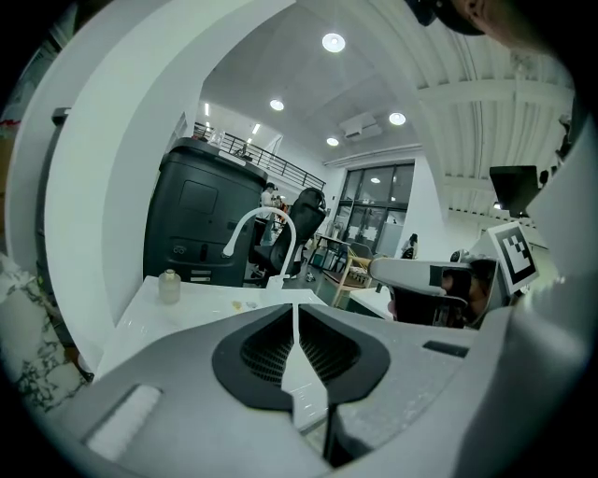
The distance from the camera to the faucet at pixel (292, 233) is 1.6 feet.
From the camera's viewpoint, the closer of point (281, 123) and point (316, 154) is point (281, 123).
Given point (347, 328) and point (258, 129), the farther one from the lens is point (258, 129).
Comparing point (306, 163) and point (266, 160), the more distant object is point (306, 163).
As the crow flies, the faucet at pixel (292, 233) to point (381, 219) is 18.0 feet.
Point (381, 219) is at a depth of 16.0 feet.
